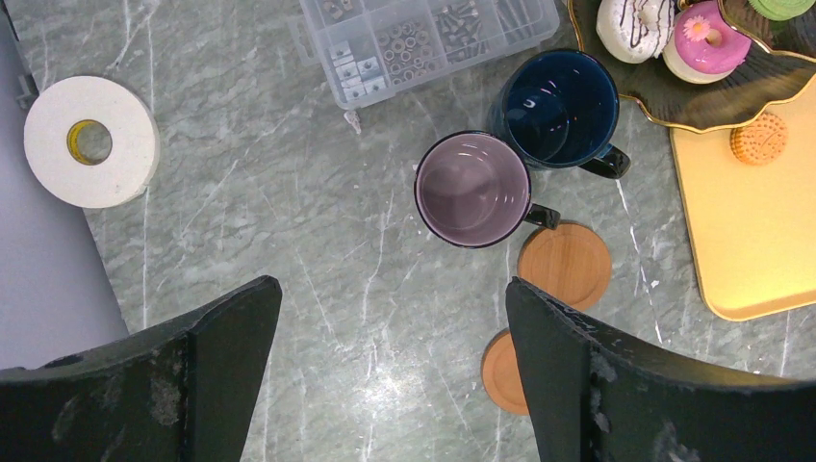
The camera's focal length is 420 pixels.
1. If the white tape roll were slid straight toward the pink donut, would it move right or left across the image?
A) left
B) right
B
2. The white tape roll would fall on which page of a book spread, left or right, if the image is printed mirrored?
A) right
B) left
A
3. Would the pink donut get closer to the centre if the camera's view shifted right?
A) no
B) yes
B
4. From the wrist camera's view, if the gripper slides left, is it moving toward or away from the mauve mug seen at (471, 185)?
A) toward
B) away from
B
